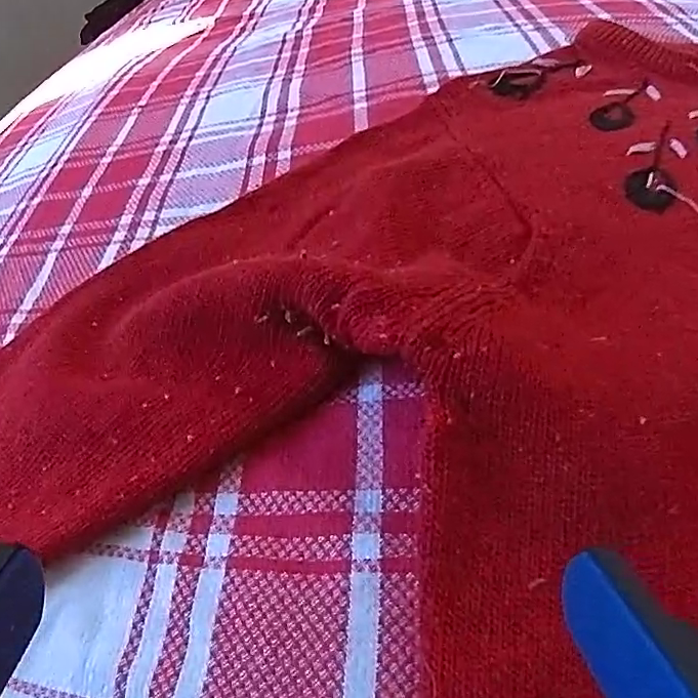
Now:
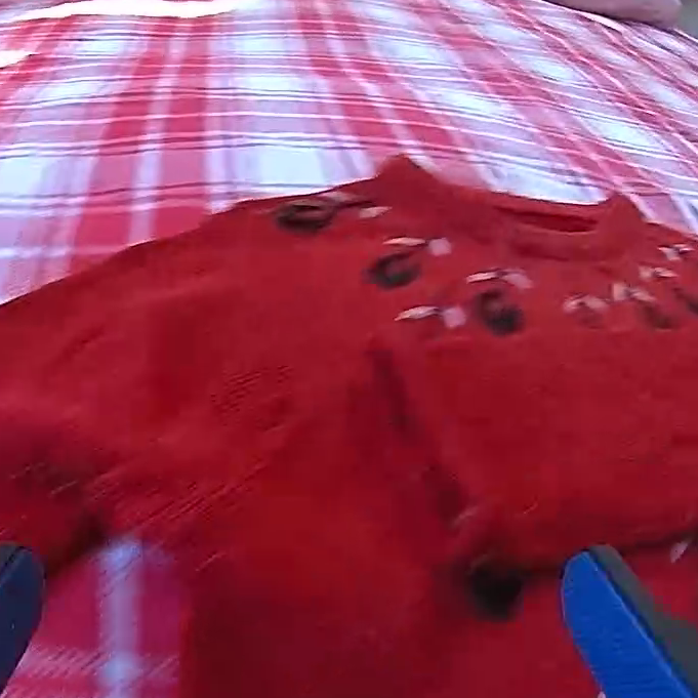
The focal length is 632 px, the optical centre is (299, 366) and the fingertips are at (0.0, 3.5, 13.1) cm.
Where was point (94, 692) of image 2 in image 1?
[339, 529]
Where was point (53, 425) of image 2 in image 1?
[297, 284]
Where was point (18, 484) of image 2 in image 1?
[266, 338]
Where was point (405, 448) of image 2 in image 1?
[650, 262]
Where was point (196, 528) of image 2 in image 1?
[451, 350]
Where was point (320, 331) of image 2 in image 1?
[548, 172]
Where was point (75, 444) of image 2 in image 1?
[320, 296]
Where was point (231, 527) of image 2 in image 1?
[485, 346]
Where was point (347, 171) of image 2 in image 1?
[551, 44]
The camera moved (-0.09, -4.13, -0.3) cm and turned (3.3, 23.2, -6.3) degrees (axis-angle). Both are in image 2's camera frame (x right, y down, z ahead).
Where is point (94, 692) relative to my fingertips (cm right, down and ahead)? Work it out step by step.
Match in image 1: (339, 529)
Lens distortion: too large to triangulate
Depth ≈ 14.9 cm
Right of the camera ≈ -5.6 cm
Down from the camera ≈ 8.9 cm
From the fingertips = (right, down, depth) - fingertips = (-5.6, 8.9, 14.9) - (0.0, 3.5, 13.1) = (-5.6, 5.4, 1.8) cm
Between the fingers? no
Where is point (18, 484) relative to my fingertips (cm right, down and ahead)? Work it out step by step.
Match in image 1: (266, 338)
Lens distortion: too large to triangulate
Depth ≈ 17.8 cm
Right of the camera ≈ -8.6 cm
Down from the camera ≈ 3.6 cm
From the fingertips = (right, down, depth) - fingertips = (-8.6, 3.6, 17.8) - (0.0, 3.5, 13.1) = (-8.6, 0.1, 4.7) cm
Between the fingers? no
